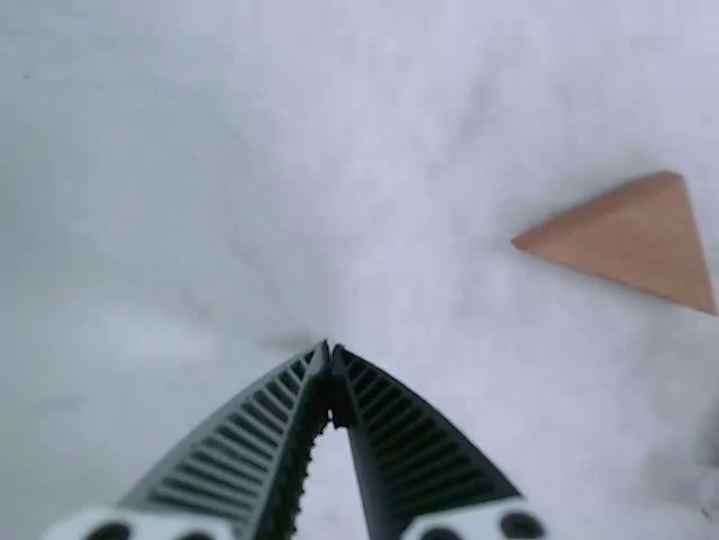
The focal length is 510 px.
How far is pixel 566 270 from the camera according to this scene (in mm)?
117

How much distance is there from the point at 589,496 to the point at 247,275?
0.113 m

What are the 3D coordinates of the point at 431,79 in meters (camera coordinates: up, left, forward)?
(0.038, -0.014, 0.101)

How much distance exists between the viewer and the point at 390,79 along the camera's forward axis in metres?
0.101

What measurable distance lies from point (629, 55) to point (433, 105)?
3.9cm

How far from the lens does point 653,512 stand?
0.146 meters

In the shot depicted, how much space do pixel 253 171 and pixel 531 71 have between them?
0.198 ft

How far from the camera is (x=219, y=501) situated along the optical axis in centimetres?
8.0

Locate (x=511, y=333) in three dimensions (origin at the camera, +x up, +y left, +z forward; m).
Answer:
(-0.015, -0.037, 0.124)

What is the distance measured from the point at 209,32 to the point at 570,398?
11.9cm

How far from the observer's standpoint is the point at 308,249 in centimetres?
11.6

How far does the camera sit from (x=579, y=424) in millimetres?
134

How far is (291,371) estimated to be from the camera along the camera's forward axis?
111 mm

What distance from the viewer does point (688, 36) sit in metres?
0.098

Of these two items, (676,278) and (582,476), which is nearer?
(676,278)

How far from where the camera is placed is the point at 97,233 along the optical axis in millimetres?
116

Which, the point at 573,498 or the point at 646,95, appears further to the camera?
the point at 573,498

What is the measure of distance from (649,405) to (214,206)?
0.392 ft

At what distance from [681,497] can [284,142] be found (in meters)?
0.146

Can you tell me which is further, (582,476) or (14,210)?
(582,476)

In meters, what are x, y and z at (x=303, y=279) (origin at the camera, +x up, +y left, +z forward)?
(-0.002, 0.013, 0.119)
